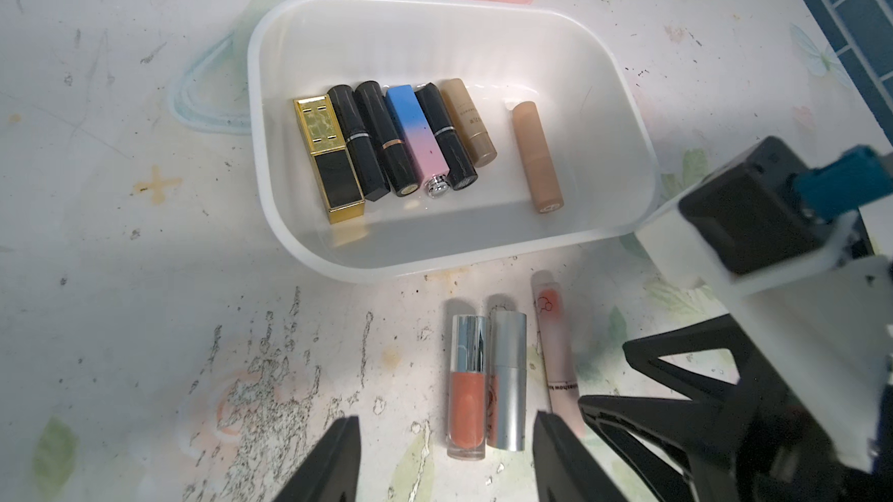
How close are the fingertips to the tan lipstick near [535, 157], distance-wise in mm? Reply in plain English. roughly 216 mm
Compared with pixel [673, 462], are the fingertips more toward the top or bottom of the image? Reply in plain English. The fingertips are nearer the top of the image than pixel [673, 462].
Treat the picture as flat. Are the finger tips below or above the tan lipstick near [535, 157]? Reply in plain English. The finger tips appear below the tan lipstick near [535, 157] in the picture.
